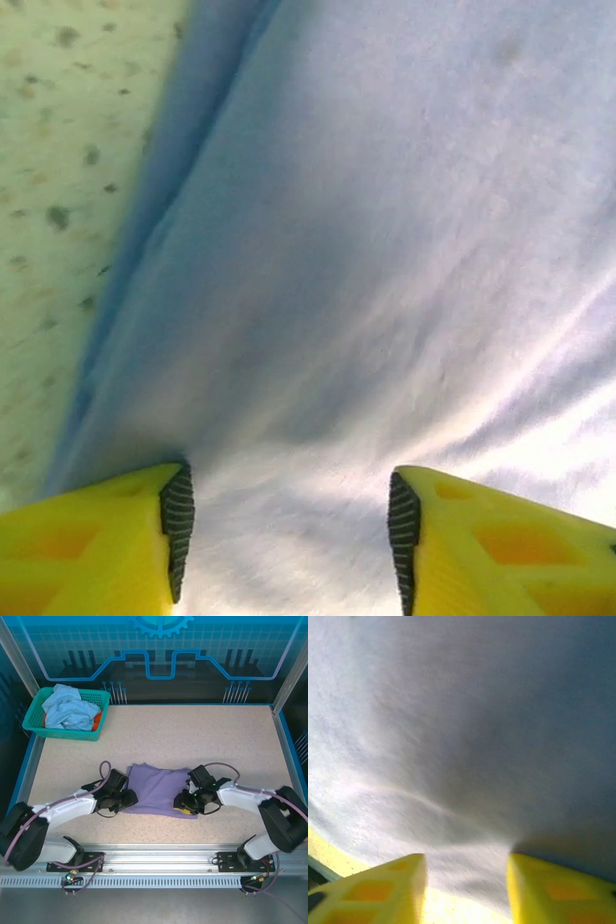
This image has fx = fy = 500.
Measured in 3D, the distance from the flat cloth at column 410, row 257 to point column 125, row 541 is 8.2 cm.
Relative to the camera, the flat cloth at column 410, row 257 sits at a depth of 11.6 cm.
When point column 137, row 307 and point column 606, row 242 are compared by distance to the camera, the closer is point column 137, row 307.
